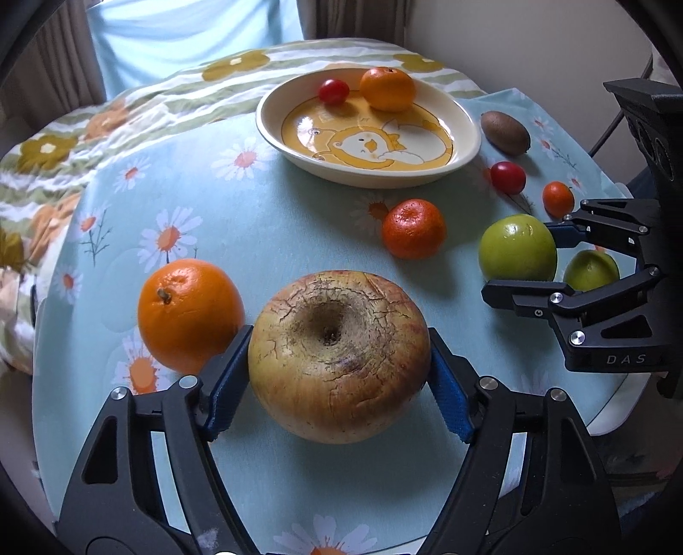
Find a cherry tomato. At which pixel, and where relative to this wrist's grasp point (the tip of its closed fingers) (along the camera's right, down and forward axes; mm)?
(507,176), offset (145, -107, 55)

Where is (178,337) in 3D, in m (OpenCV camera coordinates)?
(-0.070, 0.033, 0.096)

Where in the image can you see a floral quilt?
(64, 140)

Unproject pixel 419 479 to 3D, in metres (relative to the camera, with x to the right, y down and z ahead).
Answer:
(0.043, 0.118, 0.101)

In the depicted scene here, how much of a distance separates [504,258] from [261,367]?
0.429 feet

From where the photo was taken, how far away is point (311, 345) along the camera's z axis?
0.08 m

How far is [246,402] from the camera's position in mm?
121

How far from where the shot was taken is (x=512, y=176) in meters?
0.18

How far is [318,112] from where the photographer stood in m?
0.24

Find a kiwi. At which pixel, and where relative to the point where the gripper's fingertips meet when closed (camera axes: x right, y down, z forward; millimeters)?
(505, 132), offset (175, -171, 84)

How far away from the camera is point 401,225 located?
14.7cm

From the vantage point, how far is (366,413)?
0.07 m

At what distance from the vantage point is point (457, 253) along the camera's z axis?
169 mm

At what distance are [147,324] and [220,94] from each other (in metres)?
0.80

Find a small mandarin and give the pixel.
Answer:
(557,198)

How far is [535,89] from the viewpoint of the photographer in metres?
0.57

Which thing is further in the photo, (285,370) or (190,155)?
(190,155)

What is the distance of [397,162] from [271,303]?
6.32 inches

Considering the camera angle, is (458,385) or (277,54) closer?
(458,385)

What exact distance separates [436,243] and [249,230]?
0.12 metres

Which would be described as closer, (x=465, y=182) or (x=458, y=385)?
(x=458, y=385)
